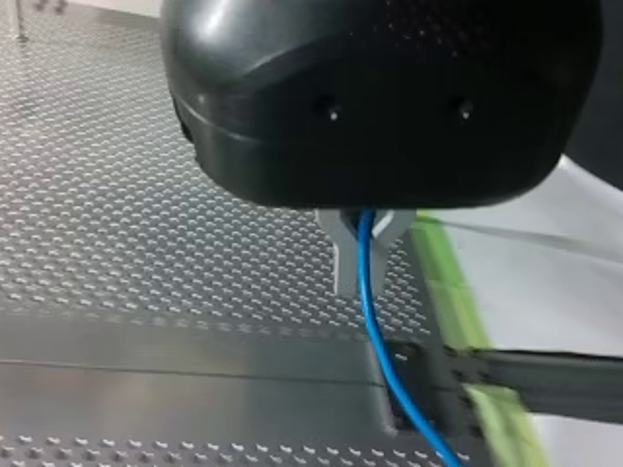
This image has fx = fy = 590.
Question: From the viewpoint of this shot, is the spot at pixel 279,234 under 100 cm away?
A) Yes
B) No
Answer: A)

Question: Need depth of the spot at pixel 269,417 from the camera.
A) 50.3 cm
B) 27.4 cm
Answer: A)

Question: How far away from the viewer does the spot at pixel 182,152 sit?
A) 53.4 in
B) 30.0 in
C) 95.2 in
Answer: B)

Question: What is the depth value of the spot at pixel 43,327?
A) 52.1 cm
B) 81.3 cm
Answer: A)

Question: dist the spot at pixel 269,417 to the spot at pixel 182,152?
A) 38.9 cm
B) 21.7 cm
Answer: A)

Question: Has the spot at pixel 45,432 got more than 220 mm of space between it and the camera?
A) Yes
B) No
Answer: A)

